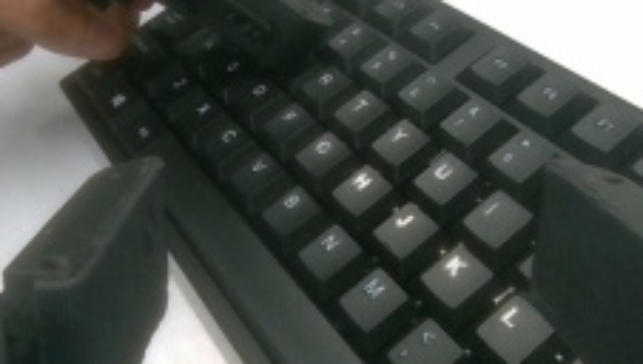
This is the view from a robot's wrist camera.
The camera sees the spot at pixel [408, 194] at a depth of 17.9 centimetres.
The actual distance between the spot at pixel [433, 55] and the spot at pixel [277, 160] is close to 6.3 centimetres.
The camera is separated from the spot at pixel [433, 55] by 20.6 centimetres.
Seen from the camera, the spot at pixel [277, 160] lies at a depth of 20.1 centimetres.
The spot at pixel [240, 305] is at a depth of 17.1 centimetres.
The distance separating the spot at pixel [240, 305] and the spot at pixel [214, 243] is roughly 2.3 centimetres.
The distance between the camera and the spot at pixel [214, 243] comes out to 18.4 centimetres.
